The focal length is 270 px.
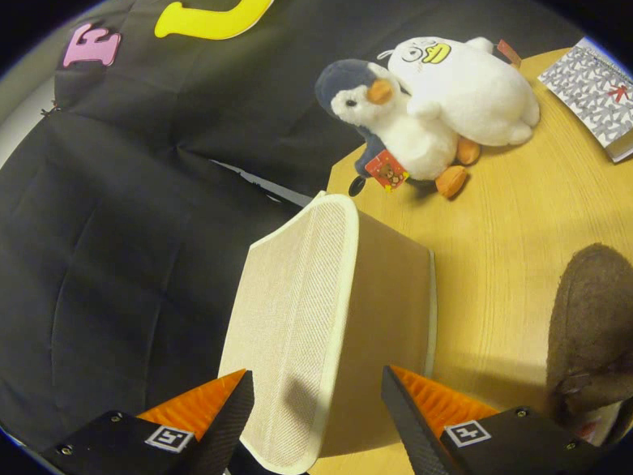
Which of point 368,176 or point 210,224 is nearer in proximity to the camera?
point 368,176

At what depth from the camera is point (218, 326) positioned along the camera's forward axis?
824 millimetres

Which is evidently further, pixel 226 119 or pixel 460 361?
pixel 226 119

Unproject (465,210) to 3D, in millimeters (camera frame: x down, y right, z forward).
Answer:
(-44, 187, 298)

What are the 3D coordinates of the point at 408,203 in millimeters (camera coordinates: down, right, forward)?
(-66, 145, 406)

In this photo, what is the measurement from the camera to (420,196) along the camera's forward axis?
1.267 feet

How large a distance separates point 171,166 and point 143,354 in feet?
2.562

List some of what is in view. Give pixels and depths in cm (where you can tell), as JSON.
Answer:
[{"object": "white duck", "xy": [472, 85]}, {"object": "table", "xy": [520, 207], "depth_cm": 22.6}, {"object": "penguin", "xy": [398, 127], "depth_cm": 28.2}]

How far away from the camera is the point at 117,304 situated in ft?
2.235

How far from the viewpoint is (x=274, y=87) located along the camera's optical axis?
592mm

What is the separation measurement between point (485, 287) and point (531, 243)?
0.242ft

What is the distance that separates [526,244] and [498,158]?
0.141 metres

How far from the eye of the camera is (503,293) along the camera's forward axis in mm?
212

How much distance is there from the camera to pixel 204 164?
93.2cm

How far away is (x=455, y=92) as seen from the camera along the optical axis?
216 mm

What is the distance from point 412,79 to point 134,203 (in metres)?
0.940

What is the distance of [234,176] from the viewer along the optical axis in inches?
38.54

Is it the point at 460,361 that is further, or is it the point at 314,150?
the point at 314,150
